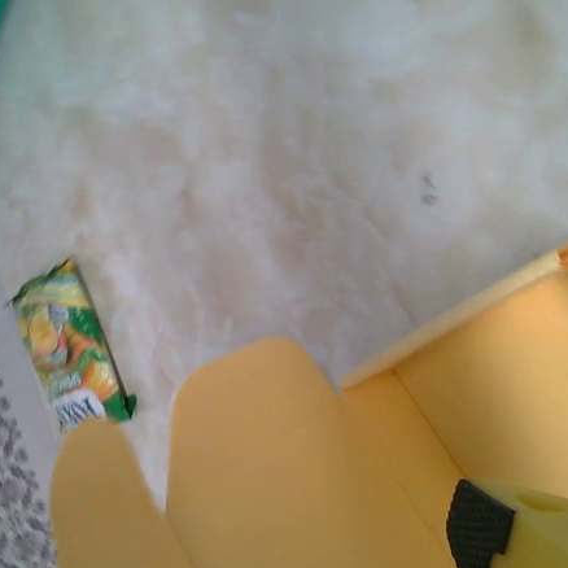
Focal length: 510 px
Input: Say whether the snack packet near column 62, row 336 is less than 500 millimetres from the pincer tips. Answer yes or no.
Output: Yes.
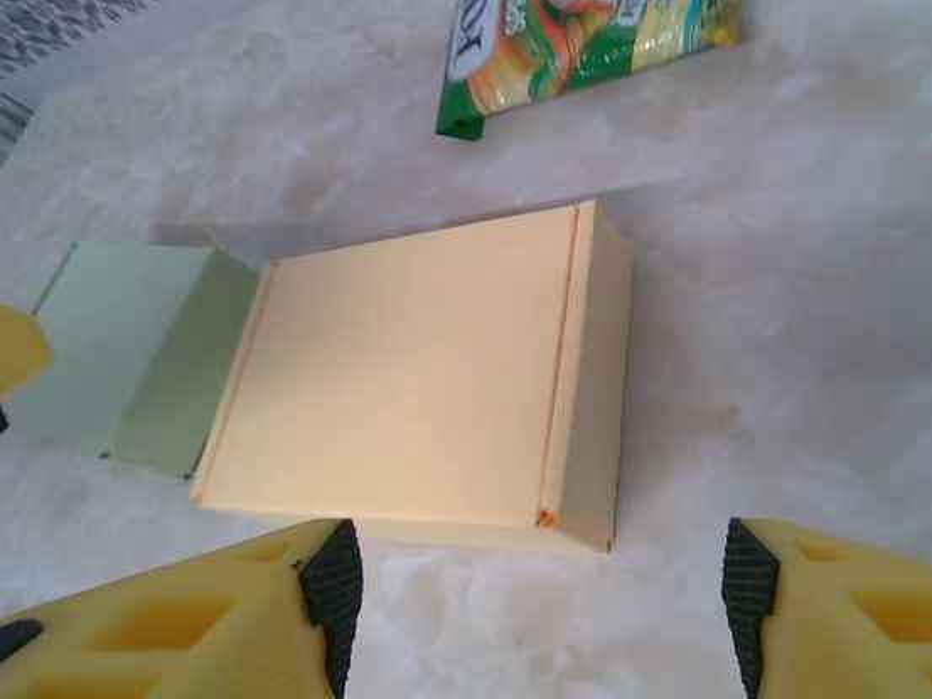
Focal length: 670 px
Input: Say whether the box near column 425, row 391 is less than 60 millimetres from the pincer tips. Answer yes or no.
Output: No.
